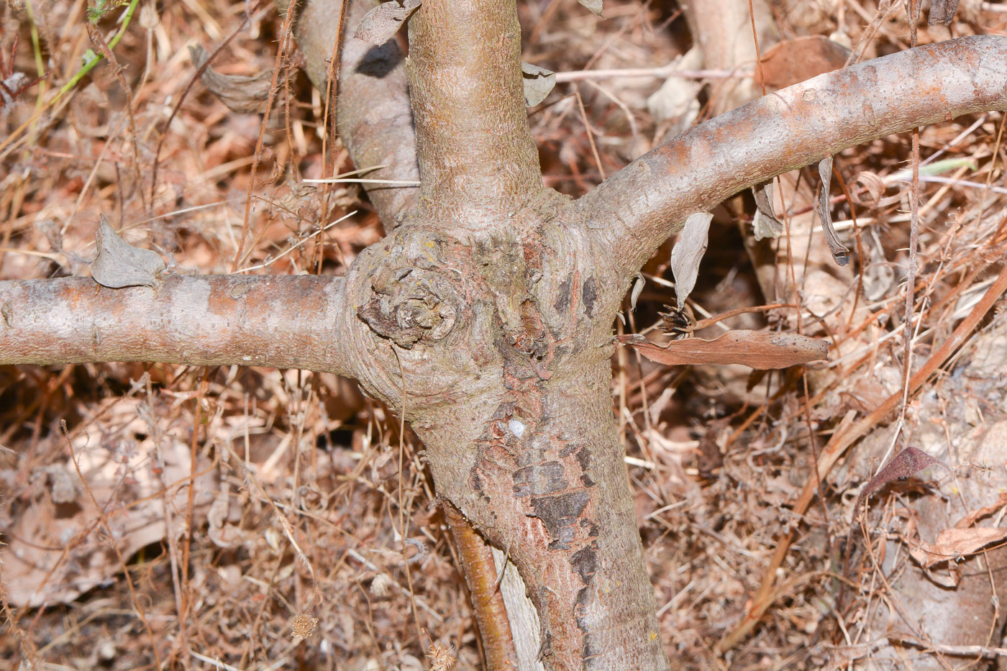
Prompt: What's the camera depth reading for the knot on trunk near column 410, row 306?
Response: 324 mm

Prompt: Ignore everything else; how wide is the knot on trunk near column 410, row 306?
Response: 37 mm

Prompt: how long is the brown dried leaf near column 734, row 351 actually, not in the image
Response: 91 mm

Prompt: Checking: how far is the brown dried leaf near column 734, row 351 from the knot on trunk near column 410, row 306?
Response: 146 mm

